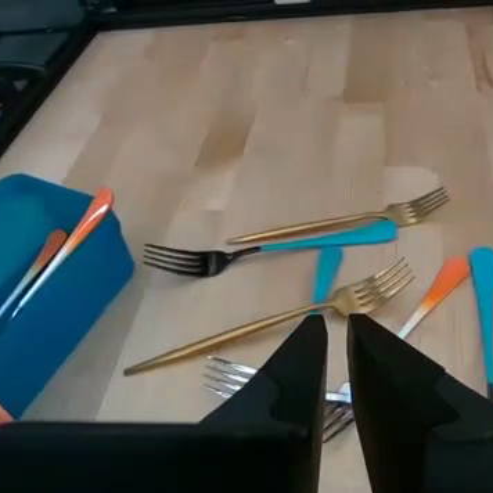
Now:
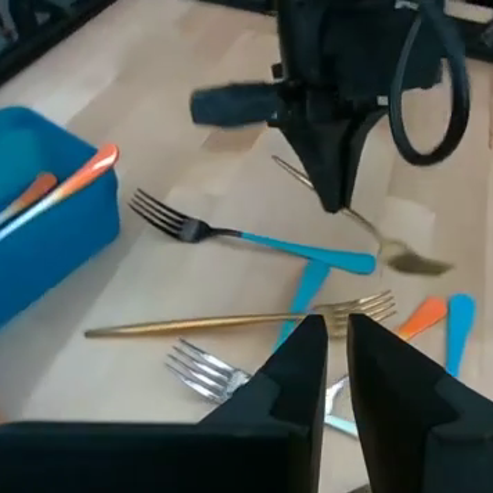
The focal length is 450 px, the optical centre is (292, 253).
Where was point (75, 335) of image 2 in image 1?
[115, 377]
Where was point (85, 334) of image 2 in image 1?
[124, 373]
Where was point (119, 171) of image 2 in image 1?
[119, 212]
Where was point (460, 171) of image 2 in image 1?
[453, 123]
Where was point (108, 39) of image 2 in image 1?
[85, 87]
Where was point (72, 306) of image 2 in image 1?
[107, 349]
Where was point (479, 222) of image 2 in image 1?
[484, 169]
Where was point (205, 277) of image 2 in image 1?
[224, 291]
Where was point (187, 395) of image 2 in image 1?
hidden
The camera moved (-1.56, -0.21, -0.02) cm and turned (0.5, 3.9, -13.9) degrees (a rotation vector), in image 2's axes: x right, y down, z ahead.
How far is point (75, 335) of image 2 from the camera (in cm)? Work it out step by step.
Match in image 1: (115, 377)
Lens distortion: small
Without the rotation = (115, 377) rotated by (-0.5, -3.9, 13.9) degrees = (52, 334)
Parallax in x = 52 - 75 = -23 px
Pixels from centre = 52 - 292 = -240 px
Depth = (focal length * move right - pixels from centre * move ahead) / parallax = (450 * (-1.56) - (-240) * (-0.02)) / (-23) = (-702 - 4.8) / (-23) = -706.8 / (-23) = 30.7 cm
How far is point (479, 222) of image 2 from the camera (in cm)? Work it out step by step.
Match in image 1: (484, 169)
Lens distortion: small
Without the rotation = (484, 169) rotated by (-0.5, -3.9, 13.9) degrees = (462, 219)
Parallax in x = 462 - 479 = -17 px
Pixels from centre = 462 - 292 = 170 px
Depth = (focal length * move right - pixels from centre * move ahead) / parallax = (450 * (-1.56) - 170 * (-0.02)) / (-17) = (-702 - (-3.4)) / (-17) = -698.6 / (-17) = 41.1 cm
